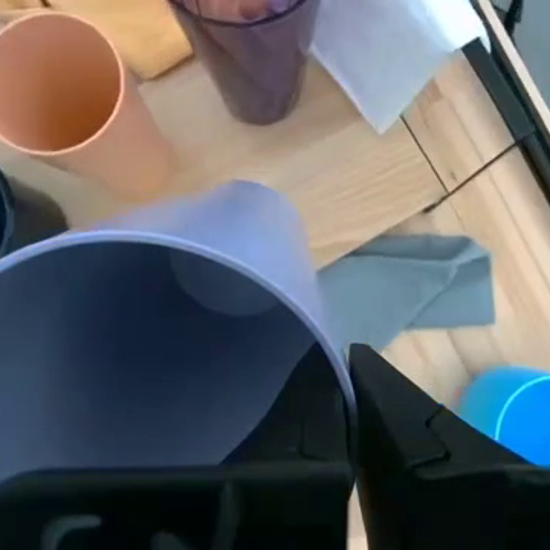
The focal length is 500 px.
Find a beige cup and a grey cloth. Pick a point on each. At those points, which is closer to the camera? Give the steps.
Beige cup: pixel (61, 107), depth ≈ 30.8 cm
Grey cloth: pixel (411, 283), depth ≈ 41.0 cm
Depths: 30.8 < 41.0
Closer: beige cup
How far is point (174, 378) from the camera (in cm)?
15.9
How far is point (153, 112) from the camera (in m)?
0.389
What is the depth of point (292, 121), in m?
0.391
